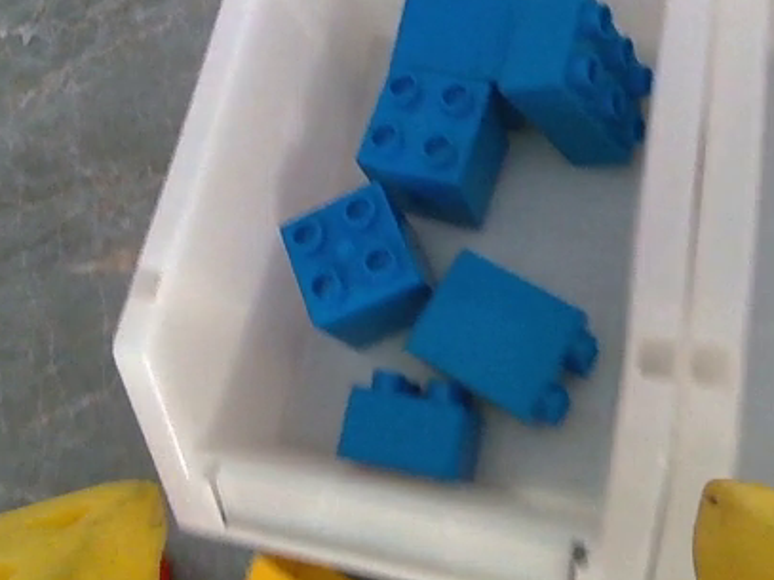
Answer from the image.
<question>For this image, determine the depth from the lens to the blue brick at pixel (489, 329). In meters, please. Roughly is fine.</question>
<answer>0.19 m</answer>
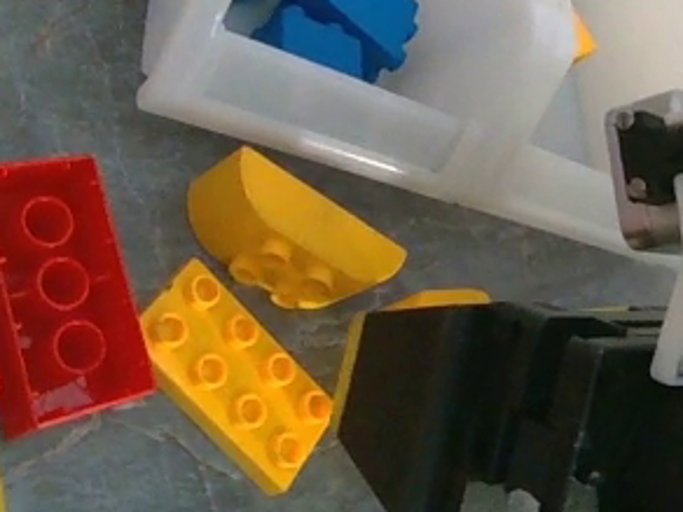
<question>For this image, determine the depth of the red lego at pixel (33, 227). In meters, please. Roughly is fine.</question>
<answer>0.23 m</answer>
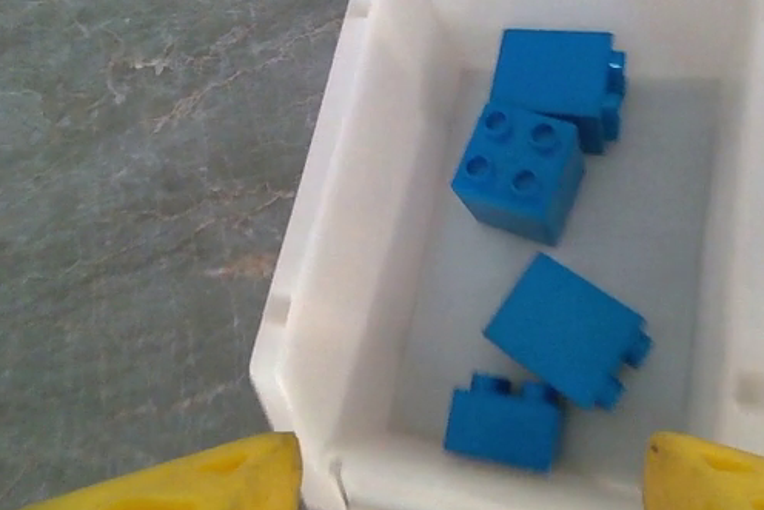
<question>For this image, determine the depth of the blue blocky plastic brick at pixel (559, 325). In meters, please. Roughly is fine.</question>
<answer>0.18 m</answer>
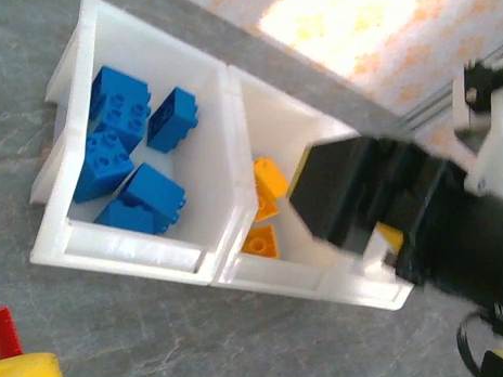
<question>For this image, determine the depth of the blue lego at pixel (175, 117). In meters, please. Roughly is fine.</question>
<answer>0.34 m</answer>
